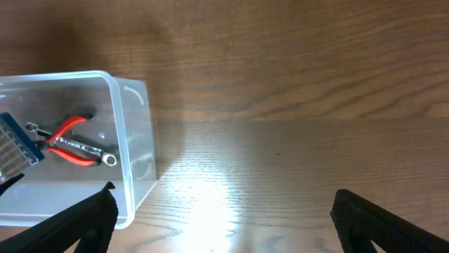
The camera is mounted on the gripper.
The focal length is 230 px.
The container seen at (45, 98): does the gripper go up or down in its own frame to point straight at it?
down

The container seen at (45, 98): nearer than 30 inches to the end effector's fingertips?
yes

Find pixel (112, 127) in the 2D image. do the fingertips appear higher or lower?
lower

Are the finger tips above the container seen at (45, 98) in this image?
no

